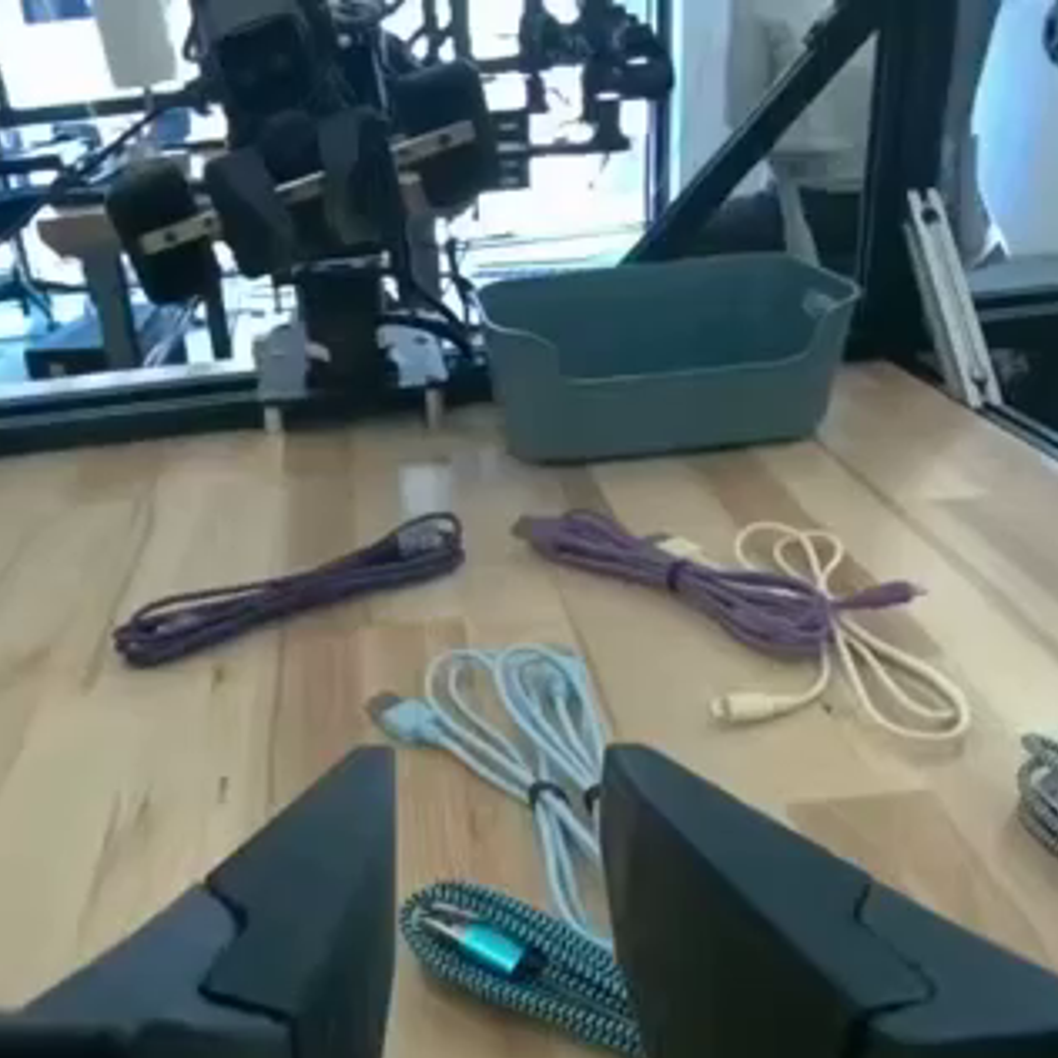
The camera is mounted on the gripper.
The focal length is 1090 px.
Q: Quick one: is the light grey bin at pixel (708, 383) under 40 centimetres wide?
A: yep
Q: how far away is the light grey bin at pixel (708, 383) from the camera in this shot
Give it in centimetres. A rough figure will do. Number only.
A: 59
